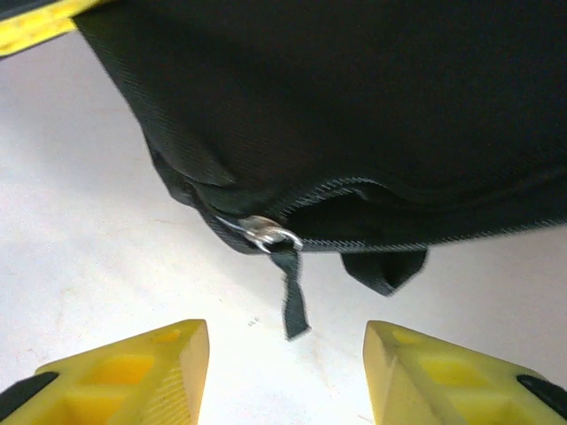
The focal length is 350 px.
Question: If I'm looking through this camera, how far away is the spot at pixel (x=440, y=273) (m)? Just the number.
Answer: 0.169

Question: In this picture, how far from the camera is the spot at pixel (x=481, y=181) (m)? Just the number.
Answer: 0.110

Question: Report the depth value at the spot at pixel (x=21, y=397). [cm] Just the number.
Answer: 5.7

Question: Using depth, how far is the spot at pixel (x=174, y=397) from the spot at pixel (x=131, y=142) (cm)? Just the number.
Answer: 21.0

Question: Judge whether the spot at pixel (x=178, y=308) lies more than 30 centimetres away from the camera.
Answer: no

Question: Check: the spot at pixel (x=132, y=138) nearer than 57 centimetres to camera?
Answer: yes

